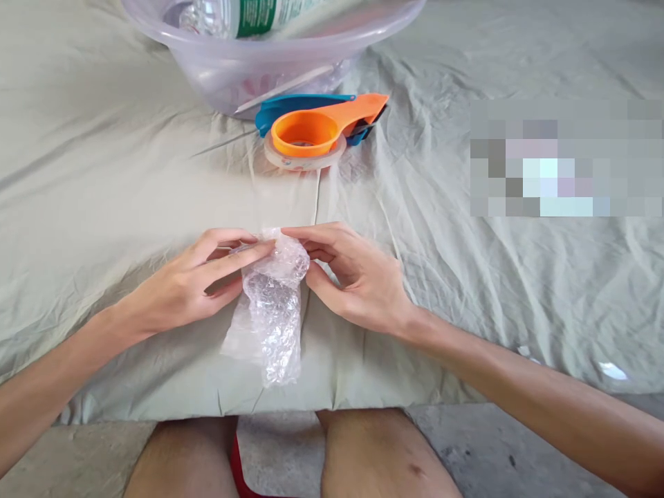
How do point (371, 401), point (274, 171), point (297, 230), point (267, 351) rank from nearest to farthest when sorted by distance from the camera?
point (267, 351), point (297, 230), point (371, 401), point (274, 171)

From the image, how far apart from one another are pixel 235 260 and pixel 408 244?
22.3 centimetres

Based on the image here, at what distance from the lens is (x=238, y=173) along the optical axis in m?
0.280

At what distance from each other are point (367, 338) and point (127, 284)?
27.7 centimetres

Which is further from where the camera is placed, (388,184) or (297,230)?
(388,184)

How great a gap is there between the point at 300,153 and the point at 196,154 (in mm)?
149

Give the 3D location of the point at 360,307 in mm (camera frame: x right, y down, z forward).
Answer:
(21, 62, 198)

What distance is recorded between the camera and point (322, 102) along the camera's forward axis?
0.951 feet

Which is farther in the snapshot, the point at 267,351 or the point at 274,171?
the point at 274,171

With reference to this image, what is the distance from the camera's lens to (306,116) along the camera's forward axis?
0.278 metres

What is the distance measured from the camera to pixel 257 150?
0.984 ft

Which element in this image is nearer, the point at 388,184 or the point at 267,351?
the point at 267,351

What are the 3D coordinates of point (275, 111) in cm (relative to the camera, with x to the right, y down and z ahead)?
(-7.0, -23.9, 28.4)

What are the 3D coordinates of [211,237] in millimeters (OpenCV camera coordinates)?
(-93, -13, 158)

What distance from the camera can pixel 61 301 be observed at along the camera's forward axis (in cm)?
15.1

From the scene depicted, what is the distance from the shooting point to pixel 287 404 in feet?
0.706

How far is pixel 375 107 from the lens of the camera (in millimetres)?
301

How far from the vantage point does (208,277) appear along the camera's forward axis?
0.149m

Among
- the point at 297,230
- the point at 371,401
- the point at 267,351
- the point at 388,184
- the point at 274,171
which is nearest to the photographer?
the point at 267,351

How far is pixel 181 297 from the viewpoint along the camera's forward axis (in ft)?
0.461

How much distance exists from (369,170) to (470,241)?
6.61 inches

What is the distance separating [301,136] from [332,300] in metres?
0.288

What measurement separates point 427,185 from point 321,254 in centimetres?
21.5
